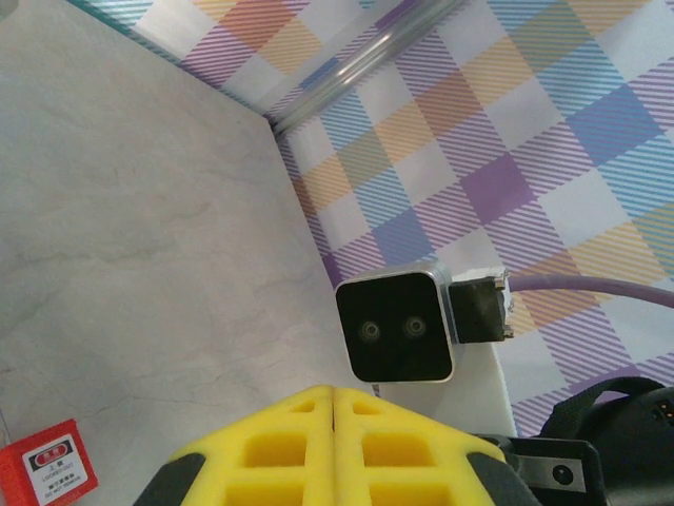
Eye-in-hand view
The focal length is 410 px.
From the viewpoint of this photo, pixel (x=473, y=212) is 67 cm away.
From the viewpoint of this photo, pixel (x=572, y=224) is 60 cm away.
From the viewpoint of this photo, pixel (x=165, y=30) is 58 cm away.
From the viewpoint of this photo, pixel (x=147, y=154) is 46 cm away.
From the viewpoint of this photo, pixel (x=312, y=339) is 56 cm away.
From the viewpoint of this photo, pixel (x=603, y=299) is 57 cm away.
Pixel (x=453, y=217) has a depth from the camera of 69 cm.
